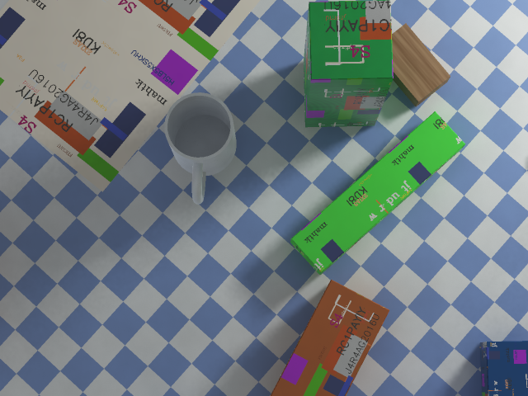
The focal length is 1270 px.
- Estimate, in the real 3D scene, the distance from the block at pixel (415,67) to the mug at pixel (200,137). Give it in m. Round it.
- ~0.2 m
- Quick check: how far is the box at pixel (377,193) from the spot at (373,380), in m? Round it.
- ~0.2 m
- Report the depth value at the mug at pixel (200,137). Give it in m. Round it.
- ~1.3 m
- i need the depth for the box at pixel (377,193)
Give it in m. Round it.
- ~1.3 m
- What distance is the block at pixel (415,67) from the camera at, in m? Round it.
- ~1.3 m
- Tell me how far into the scene the spot at (128,212) sits, measured from the camera. Give it in m. Round it.
- ~1.3 m
- The spot at (413,42) is how far from the camera, in m? Round it.
- ~1.3 m
- From the camera, how far is the spot at (373,380), in m? Round it.
- ~1.3 m
